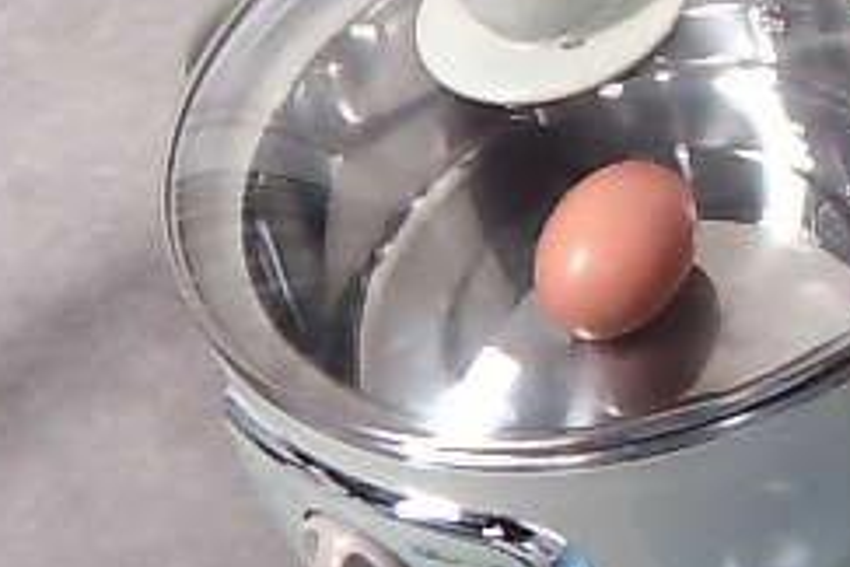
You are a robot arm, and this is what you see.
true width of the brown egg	2 inches
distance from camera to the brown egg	18 inches
